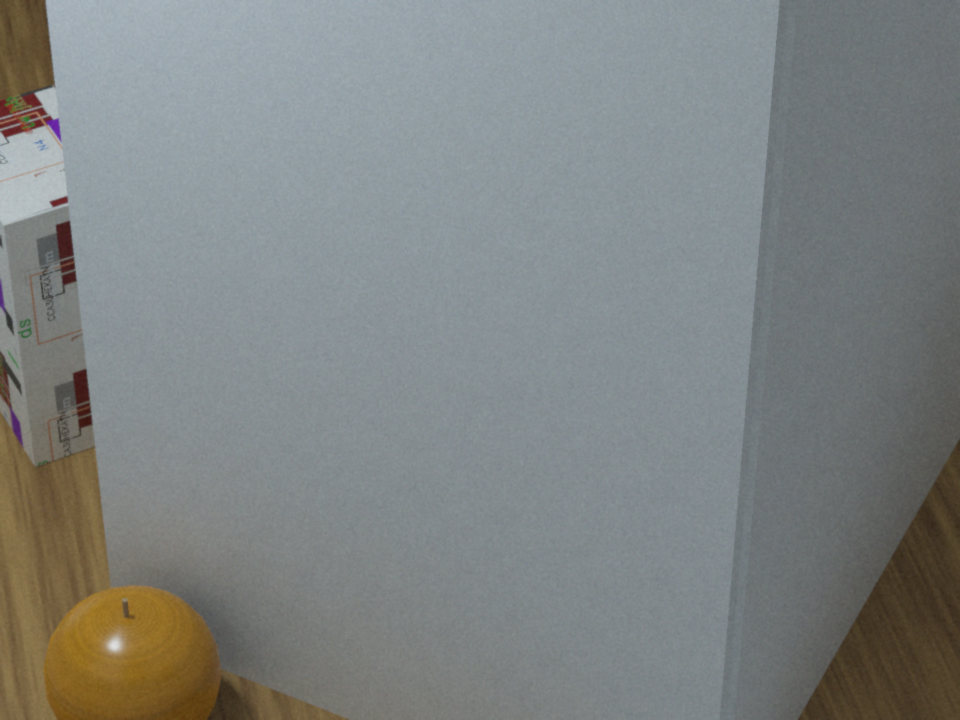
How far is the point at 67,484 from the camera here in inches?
59.17

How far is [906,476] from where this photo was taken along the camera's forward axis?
4.725 feet

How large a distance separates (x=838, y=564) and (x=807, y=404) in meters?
0.166

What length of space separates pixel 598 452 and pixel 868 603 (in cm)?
29.1

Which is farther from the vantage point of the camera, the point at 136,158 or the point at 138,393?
the point at 138,393

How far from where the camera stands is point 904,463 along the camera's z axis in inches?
56.17

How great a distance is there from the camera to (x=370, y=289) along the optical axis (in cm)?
120.5

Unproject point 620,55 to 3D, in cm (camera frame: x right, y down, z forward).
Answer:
(5.0, -10.8, 107.1)

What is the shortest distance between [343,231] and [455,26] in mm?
125

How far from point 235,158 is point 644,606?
0.821 feet

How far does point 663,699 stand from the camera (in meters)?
1.273

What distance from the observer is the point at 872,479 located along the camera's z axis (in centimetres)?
137.4

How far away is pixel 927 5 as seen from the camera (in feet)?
3.923

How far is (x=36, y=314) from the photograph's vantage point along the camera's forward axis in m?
1.451

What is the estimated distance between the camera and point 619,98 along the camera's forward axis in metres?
1.083

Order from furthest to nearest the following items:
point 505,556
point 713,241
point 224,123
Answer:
point 505,556 → point 224,123 → point 713,241

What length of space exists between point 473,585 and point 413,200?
20.2cm

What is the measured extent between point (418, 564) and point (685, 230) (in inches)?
9.99

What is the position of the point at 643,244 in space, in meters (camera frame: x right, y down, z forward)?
(0.061, -0.043, 1.121)

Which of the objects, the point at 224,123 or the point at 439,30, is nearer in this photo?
the point at 439,30

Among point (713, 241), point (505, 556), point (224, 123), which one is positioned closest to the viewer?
point (713, 241)

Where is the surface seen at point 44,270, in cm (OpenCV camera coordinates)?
(-20.8, -4.3, 143.7)

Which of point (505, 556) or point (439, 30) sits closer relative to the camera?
point (439, 30)
